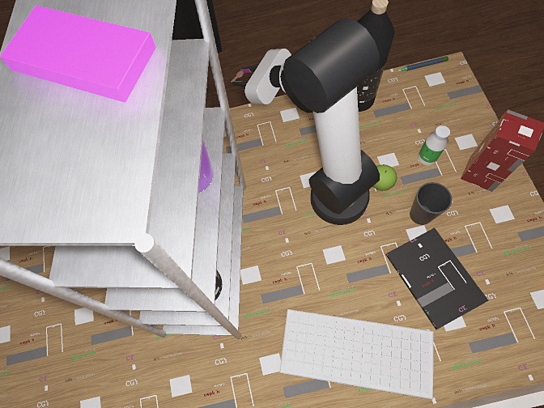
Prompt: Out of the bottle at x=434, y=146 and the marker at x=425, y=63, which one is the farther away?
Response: marker

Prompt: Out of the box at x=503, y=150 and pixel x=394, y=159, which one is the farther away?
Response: pixel x=394, y=159

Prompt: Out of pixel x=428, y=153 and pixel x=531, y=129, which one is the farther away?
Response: pixel x=428, y=153

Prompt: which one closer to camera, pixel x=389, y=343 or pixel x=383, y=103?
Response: pixel x=389, y=343

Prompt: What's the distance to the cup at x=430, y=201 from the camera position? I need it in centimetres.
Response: 101.5

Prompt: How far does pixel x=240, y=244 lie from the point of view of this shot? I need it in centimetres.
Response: 101.5

